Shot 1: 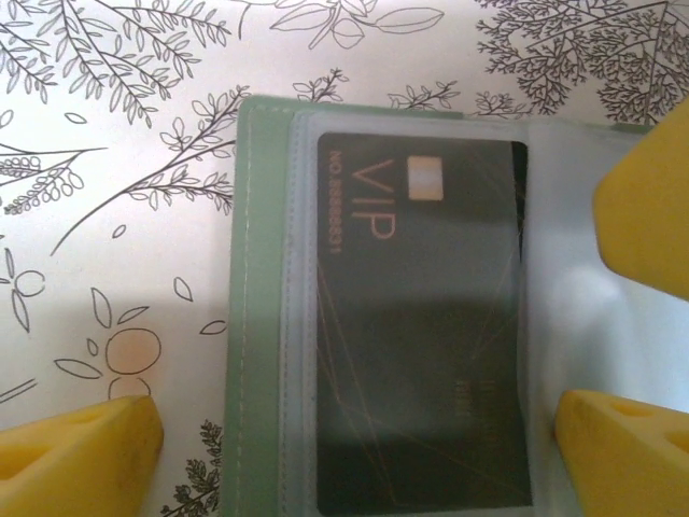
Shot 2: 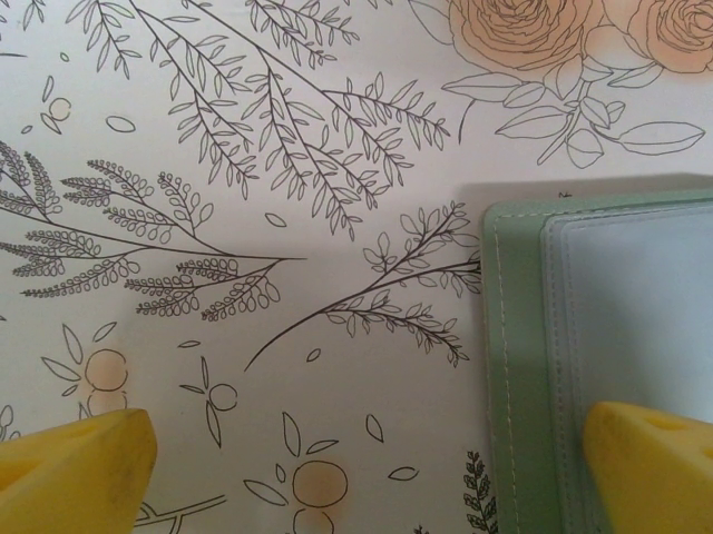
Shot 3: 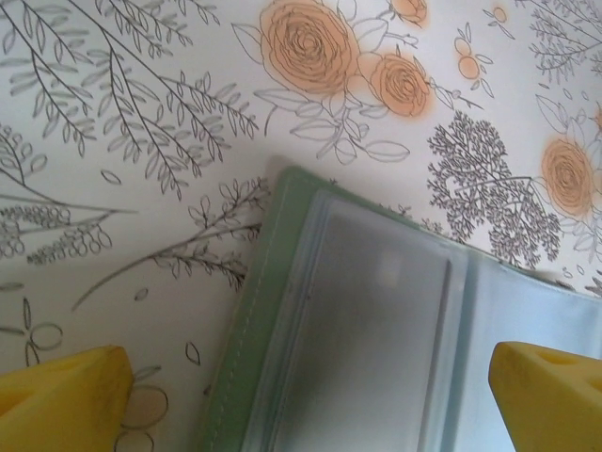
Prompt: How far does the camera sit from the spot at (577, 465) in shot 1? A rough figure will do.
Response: The depth of the spot at (577, 465) in shot 1 is 3 in.

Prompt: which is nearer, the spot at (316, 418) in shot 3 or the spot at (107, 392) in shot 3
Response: Measured from the camera, the closer of the spot at (316, 418) in shot 3 and the spot at (107, 392) in shot 3 is the spot at (107, 392) in shot 3.

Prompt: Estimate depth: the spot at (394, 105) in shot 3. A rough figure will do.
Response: The depth of the spot at (394, 105) in shot 3 is 6 in.

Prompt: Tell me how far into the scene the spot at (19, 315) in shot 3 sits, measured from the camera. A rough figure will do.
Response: The spot at (19, 315) in shot 3 is at a depth of 4 in.

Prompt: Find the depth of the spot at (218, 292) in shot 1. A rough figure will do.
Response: The picture puts the spot at (218, 292) in shot 1 at a depth of 4 in.

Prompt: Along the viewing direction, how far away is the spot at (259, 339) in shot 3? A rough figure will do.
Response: The spot at (259, 339) in shot 3 lies at roughly 4 in from the camera.

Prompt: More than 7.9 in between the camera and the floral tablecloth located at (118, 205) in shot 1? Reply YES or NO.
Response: NO

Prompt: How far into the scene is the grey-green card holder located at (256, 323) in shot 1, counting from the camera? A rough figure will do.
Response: From where the picture was taken, the grey-green card holder located at (256, 323) in shot 1 is about 4 in away.

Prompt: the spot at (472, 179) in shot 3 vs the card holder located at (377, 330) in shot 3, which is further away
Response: Depth comparison of the spot at (472, 179) in shot 3 and the card holder located at (377, 330) in shot 3: the farther is the spot at (472, 179) in shot 3.

